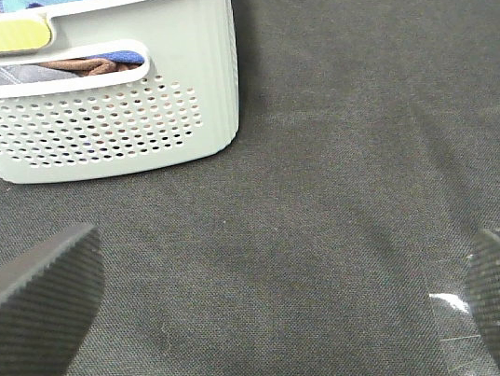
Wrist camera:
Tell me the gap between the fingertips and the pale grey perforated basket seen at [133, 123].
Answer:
About 0.29 m straight-line.
